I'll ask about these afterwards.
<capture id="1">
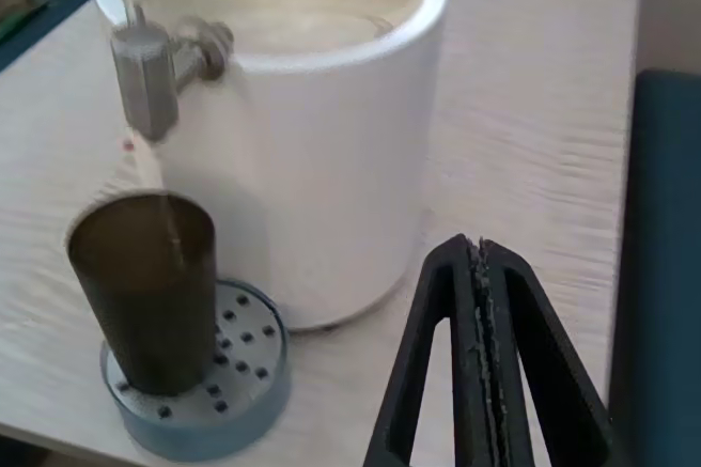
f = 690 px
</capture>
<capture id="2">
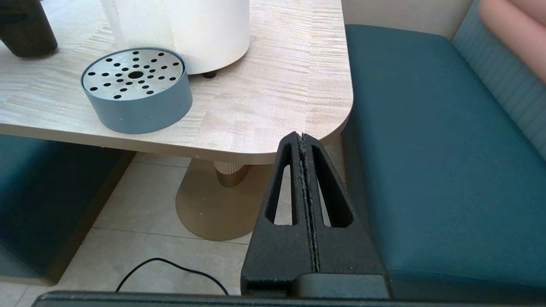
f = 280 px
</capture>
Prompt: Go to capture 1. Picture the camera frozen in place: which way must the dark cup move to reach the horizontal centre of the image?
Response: right

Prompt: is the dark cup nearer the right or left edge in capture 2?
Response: left

